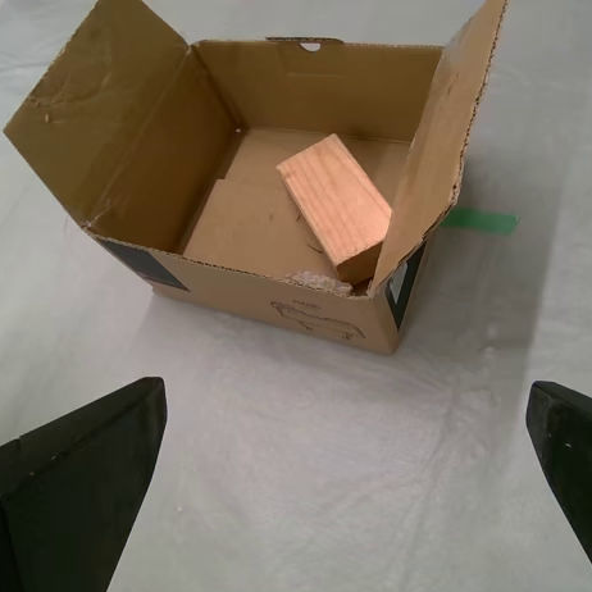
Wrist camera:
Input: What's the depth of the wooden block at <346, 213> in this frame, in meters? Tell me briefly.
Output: Maybe 0.389 m.
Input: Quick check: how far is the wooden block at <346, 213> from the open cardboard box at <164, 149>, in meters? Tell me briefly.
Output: About 0.172 m apart.
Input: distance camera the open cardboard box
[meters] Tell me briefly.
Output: 0.433 m or so.
